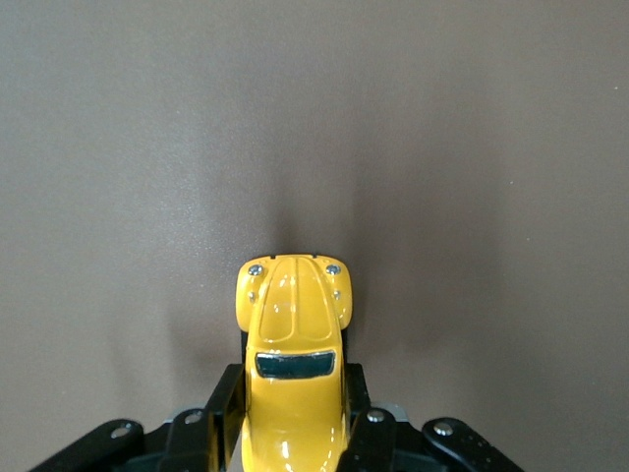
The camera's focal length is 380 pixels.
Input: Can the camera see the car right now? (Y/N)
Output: Y.
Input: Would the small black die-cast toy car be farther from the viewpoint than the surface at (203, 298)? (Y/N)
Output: Not in the image.
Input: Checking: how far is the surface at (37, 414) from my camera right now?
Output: ~16.0 cm.
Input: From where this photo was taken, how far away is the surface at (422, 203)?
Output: ~16.7 cm.
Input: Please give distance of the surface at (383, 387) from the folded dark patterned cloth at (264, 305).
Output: Not in this picture.
